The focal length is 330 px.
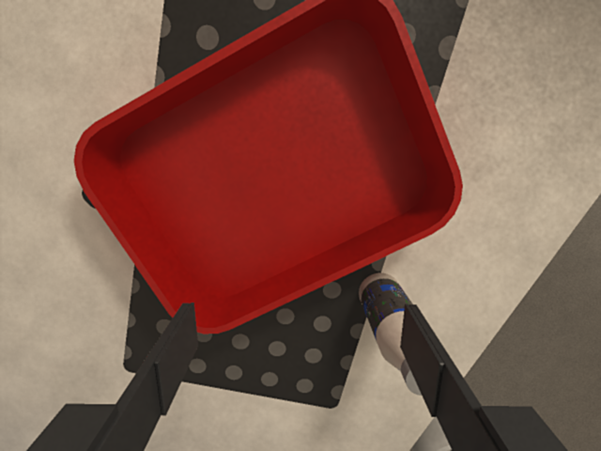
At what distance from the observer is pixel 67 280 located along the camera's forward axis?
0.383 meters

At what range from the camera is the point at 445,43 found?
323 millimetres

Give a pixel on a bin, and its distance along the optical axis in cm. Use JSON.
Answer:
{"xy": [275, 163], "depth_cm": 34.8}

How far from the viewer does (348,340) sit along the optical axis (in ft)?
1.344

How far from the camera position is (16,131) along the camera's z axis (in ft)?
1.111

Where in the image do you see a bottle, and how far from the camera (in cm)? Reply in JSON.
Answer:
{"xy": [387, 319], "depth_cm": 30.1}

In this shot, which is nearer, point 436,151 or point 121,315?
point 436,151

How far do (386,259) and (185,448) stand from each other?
370 mm

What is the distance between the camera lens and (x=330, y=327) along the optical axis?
15.92 inches

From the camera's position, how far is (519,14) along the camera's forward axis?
318 millimetres

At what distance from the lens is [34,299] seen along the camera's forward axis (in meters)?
0.389

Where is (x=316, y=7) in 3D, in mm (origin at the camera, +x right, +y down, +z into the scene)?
(13, -169, 260)

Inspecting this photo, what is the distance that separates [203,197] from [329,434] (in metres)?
0.352

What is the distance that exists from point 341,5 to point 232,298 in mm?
305

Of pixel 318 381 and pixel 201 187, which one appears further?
pixel 318 381

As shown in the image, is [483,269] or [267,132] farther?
[483,269]

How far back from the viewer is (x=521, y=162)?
0.355 metres

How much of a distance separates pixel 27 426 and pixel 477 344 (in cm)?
58.7

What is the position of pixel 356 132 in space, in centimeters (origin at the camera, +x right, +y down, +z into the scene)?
(5.7, -9.5, 34.1)
